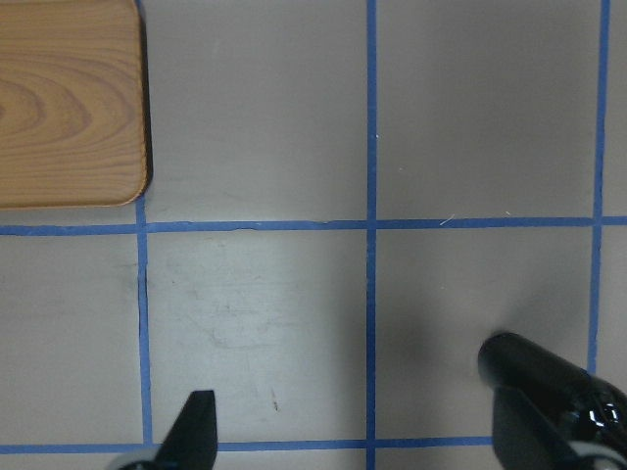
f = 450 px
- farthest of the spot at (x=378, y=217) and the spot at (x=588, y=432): spot at (x=378, y=217)
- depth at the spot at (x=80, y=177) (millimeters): 468
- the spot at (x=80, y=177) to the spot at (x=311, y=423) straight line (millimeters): 356
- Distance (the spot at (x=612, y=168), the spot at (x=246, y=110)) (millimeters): 391
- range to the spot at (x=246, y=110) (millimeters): 470
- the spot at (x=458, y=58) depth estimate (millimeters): 469
